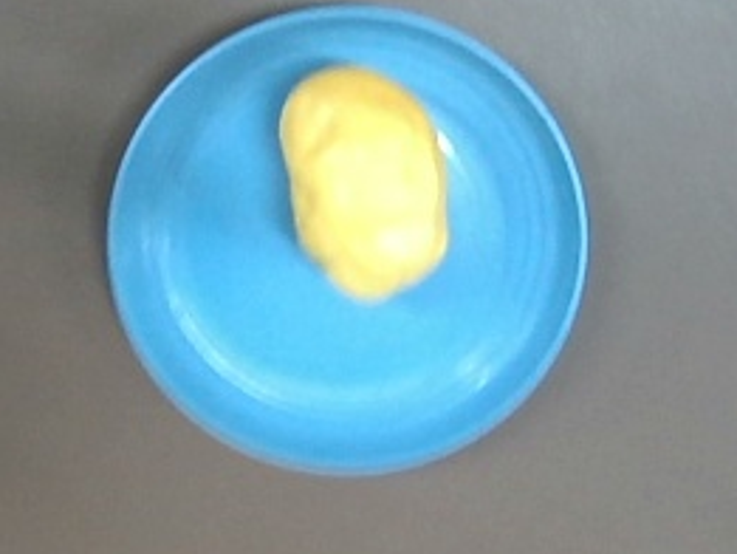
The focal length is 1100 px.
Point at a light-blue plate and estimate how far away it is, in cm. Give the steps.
Position in the image: (306, 377)
Edge pixels: (108, 240), (585, 240)
Apparent span = 585 - 108 = 477 px
Actual span: about 19.8 cm
Depth = focal length * actual span / apparent span = 1100 * 19.8 / 477 = 45.7 cm
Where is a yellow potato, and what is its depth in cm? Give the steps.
Position in the image: (357, 137)
Edge pixels: (346, 67), (388, 294)
Apparent span = sqrt((388 - 346)^2 + (294 - 67)^2) = 231 px
Actual span: about 9.0 cm
Depth = focal length * actual span / apparent span = 1100 * 9.0 / 231 = 42.9 cm
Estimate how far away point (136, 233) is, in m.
0.462
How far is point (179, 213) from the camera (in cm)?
46.6
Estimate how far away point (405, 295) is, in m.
0.468
